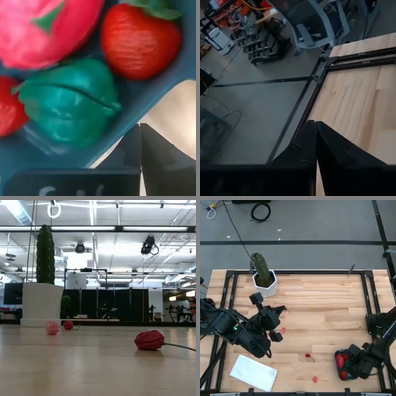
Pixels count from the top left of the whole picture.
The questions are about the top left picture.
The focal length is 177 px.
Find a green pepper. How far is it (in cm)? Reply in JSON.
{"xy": [68, 103], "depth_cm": 10.1}
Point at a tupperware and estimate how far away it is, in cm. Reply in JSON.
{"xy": [190, 49], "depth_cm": 10.5}
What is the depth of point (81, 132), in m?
0.11
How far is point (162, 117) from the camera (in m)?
0.13
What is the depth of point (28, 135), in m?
0.15
